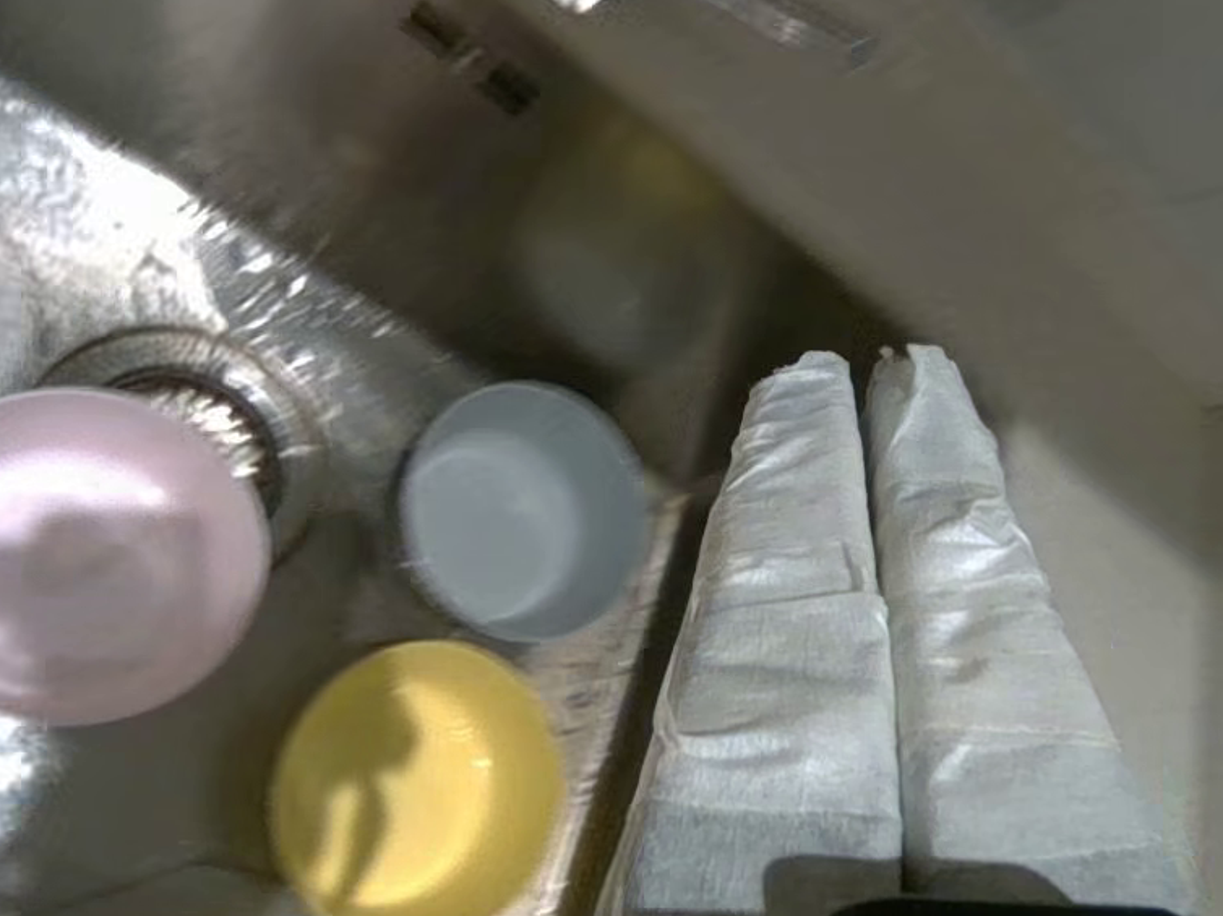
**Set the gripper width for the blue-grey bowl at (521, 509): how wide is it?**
The real-world width of the blue-grey bowl at (521, 509) is close to 12.6 cm.

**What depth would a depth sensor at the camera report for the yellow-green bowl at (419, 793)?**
The camera sees the yellow-green bowl at (419, 793) at a depth of 46.7 cm.

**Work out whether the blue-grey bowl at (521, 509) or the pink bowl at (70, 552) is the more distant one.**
Between the pink bowl at (70, 552) and the blue-grey bowl at (521, 509), the one that lies farther from the camera is the blue-grey bowl.

